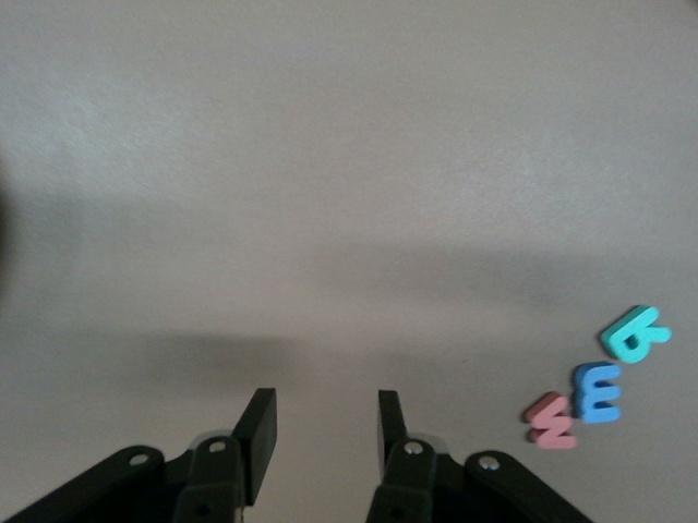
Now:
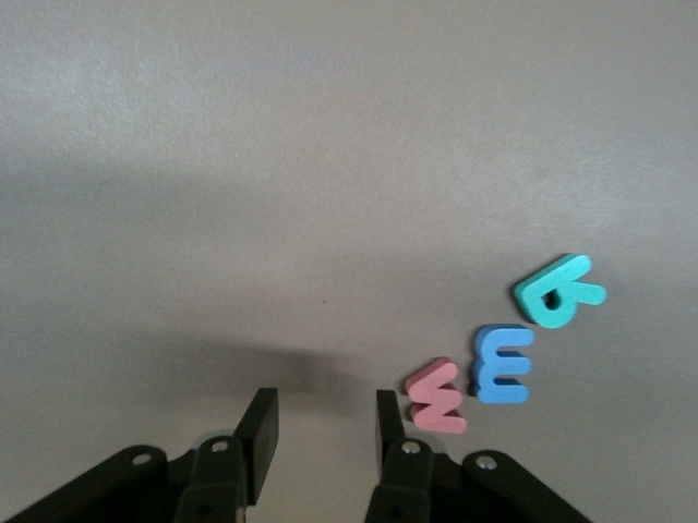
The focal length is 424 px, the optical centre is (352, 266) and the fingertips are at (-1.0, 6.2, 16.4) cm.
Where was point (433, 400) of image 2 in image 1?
[550, 425]
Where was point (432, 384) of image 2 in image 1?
[549, 413]
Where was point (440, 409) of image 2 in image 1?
[555, 431]
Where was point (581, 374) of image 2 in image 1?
[657, 394]
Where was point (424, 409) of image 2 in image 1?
[544, 433]
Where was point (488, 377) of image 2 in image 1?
[589, 404]
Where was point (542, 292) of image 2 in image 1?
[624, 337]
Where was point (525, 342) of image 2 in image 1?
[614, 375]
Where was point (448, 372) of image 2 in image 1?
[560, 403]
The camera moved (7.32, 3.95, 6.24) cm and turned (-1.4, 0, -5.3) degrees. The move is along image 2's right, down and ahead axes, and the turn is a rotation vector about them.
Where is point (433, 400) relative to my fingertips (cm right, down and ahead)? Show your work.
Match in image 1: (550, 425)
Lens distortion: small
Corrected for the turn = (550, 425) rotated by (1.4, 0, 5.3) degrees = (533, 431)
Disparity in x = 533 − 433 = 100 px
Pixels from centre = 533 − 352 = 181 px
Depth = (focal length × move right − pixels from centre × move ahead) ÷ disparity = (424 × 7.32 − 181 × 6.24) ÷ 100 = (3103.68 − 1129.44) ÷ 100 = 1974.24 ÷ 100 = 19.7 cm
Right of the camera = (x − centre x) × depth ÷ focal length = (433 − 352) × 19.7 ÷ 424 = 3.8 cm
Down from the camera = (y − centre y) × depth ÷ focal length = (400 − 266) × 19.7 ÷ 424 = 6.2 cm
From the fingertips = (right, down, depth) − fingertips = (3.8, 6.2, 19.7) − (-1.0, 6.2, 16.4) = (4.8, 0.0, 3.3) cm
Would closing now pinch that exact spot? no
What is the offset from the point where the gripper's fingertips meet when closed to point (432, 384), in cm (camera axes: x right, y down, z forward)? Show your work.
Match in image 1: (549, 413)
Lens distortion: small
Corrected for the turn = (549, 413) rotated by (1.4, 0, 5.3) degrees = (533, 419)
Disparity in x = 533 − 432 = 101 px
Pixels from centre = 533 − 352 = 181 px
Depth = (focal length × move right − pixels from centre × move ahead) ÷ disparity = (424 × 7.32 − 181 × 6.24) ÷ 101 = (3103.68 − 1129.44) ÷ 101 = 1974.24 ÷ 101 = 19.5 cm
Right of the camera = (x − centre x) × depth ÷ focal length = (432 − 352) × 19.5 ÷ 424 = 3.7 cm
Down from the camera = (y − centre y) × depth ÷ focal length = (384 − 266) × 19.5 ÷ 424 = 5.4 cm
From the fingertips = (right, down, depth) − fingertips = (3.7, 5.4, 19.5) − (-1.0, 6.2, 16.4) = (4.7, -0.8, 3.1) cm
Would closing now pinch that exact spot? no
